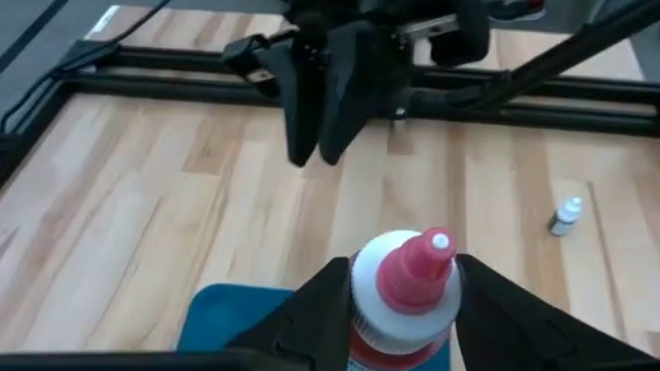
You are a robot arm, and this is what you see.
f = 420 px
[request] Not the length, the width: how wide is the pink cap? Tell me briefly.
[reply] About 1.4 cm across.
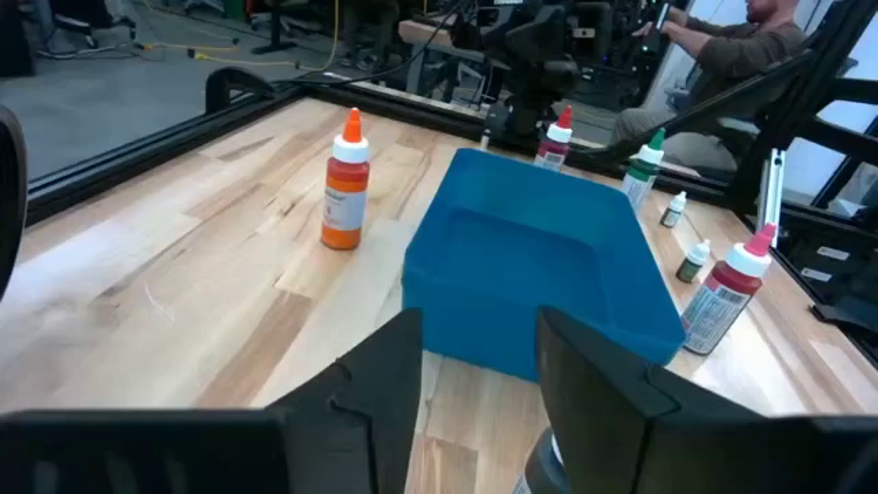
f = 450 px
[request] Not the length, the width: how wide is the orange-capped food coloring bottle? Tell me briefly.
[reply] About 3.2 cm across.
